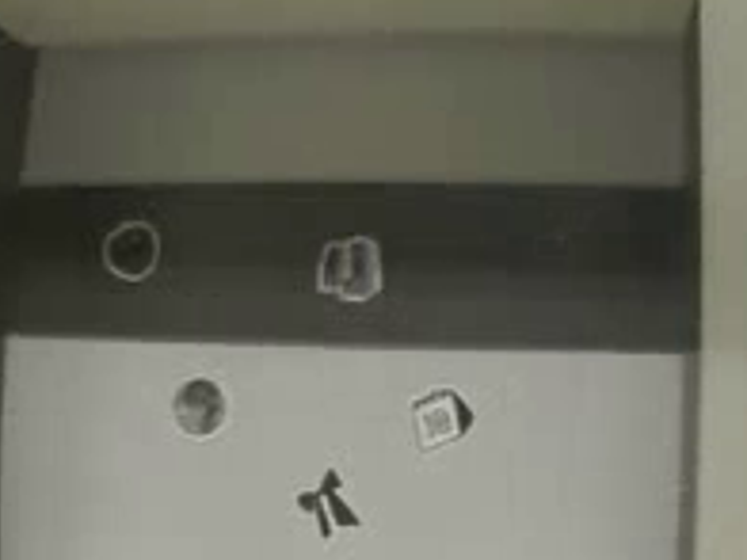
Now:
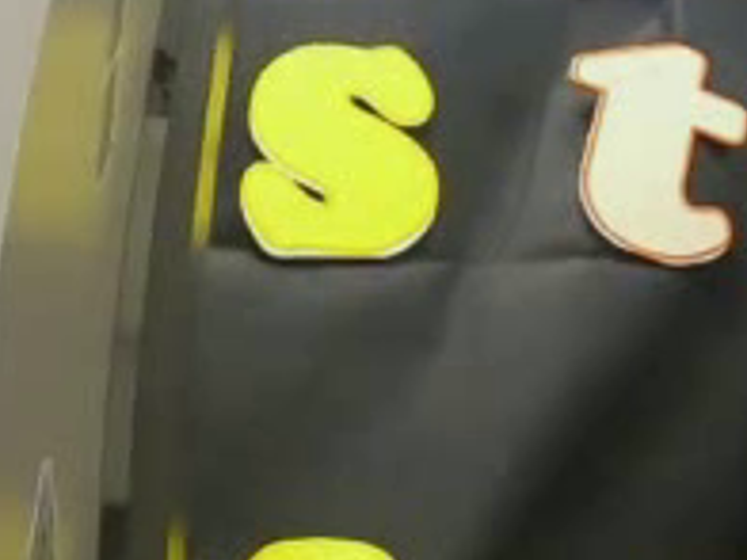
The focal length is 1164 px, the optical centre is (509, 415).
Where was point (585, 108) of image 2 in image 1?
out of view
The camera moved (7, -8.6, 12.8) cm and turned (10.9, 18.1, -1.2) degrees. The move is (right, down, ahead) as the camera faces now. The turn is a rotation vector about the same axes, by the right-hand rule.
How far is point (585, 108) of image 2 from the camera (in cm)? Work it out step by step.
Match in image 1: out of view, so can't triangulate
Depth ≈ 95.8 cm
